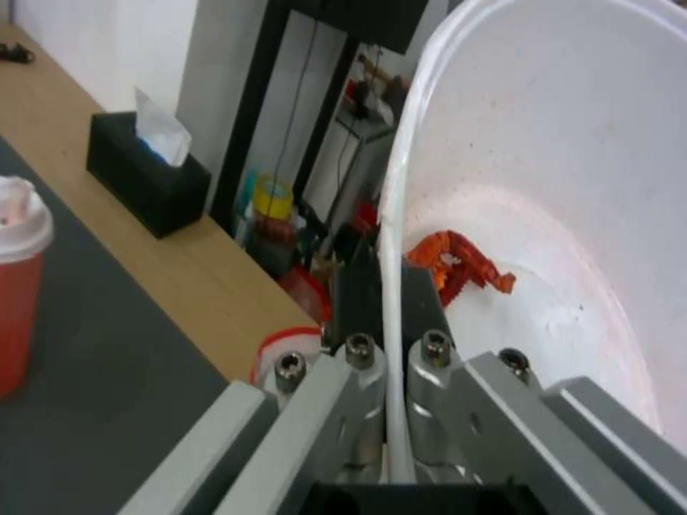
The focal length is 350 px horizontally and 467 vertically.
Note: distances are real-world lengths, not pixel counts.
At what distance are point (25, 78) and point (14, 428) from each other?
614 mm

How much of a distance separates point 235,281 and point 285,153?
0.647m

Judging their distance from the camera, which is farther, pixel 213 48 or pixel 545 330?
pixel 213 48

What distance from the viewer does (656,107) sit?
0.556ft

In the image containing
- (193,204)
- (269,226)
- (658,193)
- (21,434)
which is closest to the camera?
(658,193)

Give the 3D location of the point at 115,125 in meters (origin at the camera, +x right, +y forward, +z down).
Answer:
(-0.428, 0.642, -0.184)

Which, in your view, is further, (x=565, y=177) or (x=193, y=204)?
(x=193, y=204)

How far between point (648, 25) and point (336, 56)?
3.886ft

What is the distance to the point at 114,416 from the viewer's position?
45.2cm

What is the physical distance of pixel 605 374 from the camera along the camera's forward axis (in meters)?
0.199

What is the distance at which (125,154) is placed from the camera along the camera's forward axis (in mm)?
632

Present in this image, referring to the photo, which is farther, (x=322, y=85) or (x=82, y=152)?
(x=322, y=85)

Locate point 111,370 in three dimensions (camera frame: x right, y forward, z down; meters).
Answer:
(-0.328, 0.483, 0.120)

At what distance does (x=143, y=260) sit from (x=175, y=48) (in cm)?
34.7

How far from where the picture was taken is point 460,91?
163mm

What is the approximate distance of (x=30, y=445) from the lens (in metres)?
0.395

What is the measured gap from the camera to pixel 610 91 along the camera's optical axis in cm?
17.3

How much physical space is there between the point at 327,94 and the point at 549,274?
1222 mm

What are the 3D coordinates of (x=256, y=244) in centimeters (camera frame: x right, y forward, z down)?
(-27.4, 107.6, -2.9)

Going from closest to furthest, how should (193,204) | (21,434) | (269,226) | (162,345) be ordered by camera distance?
(21,434), (162,345), (193,204), (269,226)

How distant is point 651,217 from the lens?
0.613 feet

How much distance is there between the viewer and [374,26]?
1.002 metres

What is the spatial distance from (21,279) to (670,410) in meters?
0.531
